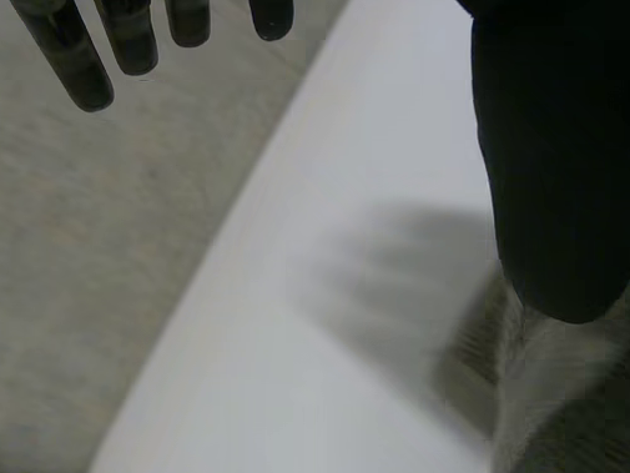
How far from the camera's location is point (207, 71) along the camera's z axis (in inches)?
21.33

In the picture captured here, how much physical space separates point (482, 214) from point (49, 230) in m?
0.438

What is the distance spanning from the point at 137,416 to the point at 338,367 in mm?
313

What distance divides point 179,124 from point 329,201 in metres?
0.249

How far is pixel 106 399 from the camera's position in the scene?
547mm

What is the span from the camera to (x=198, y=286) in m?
0.534

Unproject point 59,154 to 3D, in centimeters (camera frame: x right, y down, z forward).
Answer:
(-26.4, -8.5, 48.8)

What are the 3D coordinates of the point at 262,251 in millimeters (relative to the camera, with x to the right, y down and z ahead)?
(-47, 13, 434)

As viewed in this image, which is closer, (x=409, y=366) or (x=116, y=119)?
(x=409, y=366)

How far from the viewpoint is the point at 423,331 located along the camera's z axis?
23.8 cm

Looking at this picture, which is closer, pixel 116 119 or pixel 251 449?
pixel 251 449

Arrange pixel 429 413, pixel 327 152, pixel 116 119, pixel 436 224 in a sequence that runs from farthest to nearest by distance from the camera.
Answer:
pixel 116 119, pixel 327 152, pixel 436 224, pixel 429 413

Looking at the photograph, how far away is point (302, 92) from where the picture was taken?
0.569m

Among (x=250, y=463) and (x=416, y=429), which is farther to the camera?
(x=250, y=463)

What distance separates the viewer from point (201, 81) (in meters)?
0.541

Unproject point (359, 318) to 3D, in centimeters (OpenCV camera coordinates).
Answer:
(2.5, 4.6, 28.0)

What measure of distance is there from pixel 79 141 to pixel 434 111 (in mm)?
369

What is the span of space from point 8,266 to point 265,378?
1.070 ft

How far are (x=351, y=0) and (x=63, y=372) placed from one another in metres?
0.546

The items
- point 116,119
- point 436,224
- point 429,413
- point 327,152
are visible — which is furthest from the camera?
point 116,119

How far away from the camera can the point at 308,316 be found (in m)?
0.322

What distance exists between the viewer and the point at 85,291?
519 mm

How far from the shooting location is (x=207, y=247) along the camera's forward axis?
0.569 m
